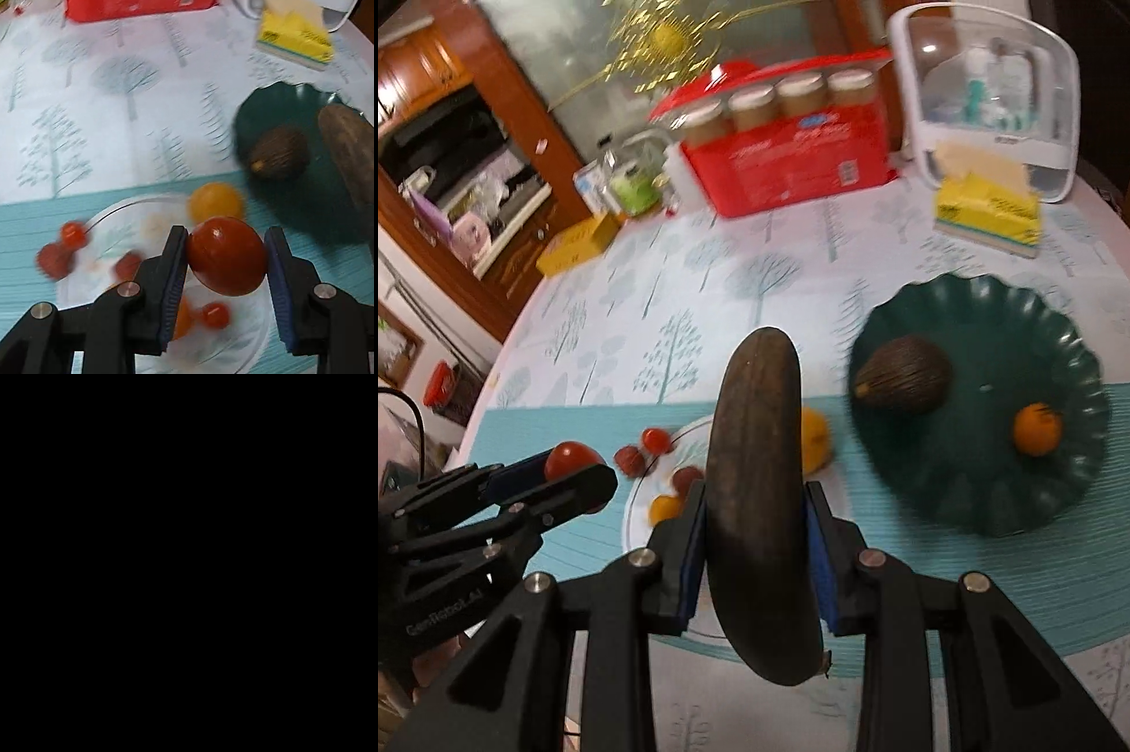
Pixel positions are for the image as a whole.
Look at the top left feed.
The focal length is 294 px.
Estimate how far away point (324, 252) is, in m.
0.300
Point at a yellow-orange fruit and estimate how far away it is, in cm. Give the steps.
Pixel: (215, 203)
Opposite edges: (186, 205), (244, 199)
Span in the image = sqrt((244 - 186)**2 + (205 - 199)**2) = 58 px
Actual span ~ 5.2 cm
Distance from the camera = focal length * actual span / span in the image = 294 * 5.2 / 58 = 26.4 cm
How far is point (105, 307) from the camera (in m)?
0.070
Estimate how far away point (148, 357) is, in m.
0.205
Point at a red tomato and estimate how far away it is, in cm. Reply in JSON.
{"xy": [226, 255], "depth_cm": 10.4}
